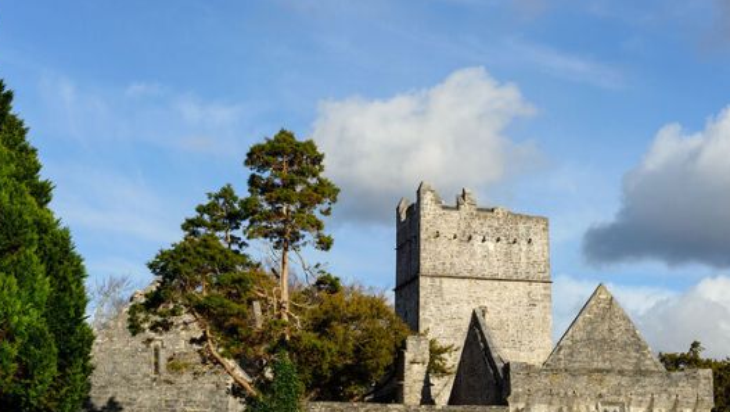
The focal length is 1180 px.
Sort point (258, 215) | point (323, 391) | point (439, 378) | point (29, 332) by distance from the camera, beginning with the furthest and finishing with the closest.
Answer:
point (439, 378) > point (323, 391) > point (258, 215) > point (29, 332)

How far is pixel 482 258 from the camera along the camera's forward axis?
63759 millimetres

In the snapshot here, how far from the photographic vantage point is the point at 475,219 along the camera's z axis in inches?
2532

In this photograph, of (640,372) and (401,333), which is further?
(401,333)

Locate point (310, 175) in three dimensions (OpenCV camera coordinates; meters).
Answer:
(-1.64, -0.93, 36.05)

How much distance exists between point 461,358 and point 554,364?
692cm

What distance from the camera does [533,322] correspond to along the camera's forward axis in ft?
208

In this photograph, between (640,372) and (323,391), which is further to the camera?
(323,391)

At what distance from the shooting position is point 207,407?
38.4 m

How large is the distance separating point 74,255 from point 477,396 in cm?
1961

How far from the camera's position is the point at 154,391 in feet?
125

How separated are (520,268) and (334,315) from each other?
63.9 feet

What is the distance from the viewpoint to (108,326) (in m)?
39.1

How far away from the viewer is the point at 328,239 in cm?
3549

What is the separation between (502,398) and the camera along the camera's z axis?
39.5m

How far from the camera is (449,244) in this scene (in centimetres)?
6356

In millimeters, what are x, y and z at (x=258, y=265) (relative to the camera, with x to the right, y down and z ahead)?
(-3244, 1813, 36086)

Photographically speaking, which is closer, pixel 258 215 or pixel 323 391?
pixel 258 215

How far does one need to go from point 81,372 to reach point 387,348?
71.0ft

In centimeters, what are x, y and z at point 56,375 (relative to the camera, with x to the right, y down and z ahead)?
(-686, 375, 2641)

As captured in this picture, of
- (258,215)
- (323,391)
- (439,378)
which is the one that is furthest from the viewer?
(439,378)

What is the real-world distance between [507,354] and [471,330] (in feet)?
57.6

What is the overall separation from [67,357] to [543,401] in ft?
58.1
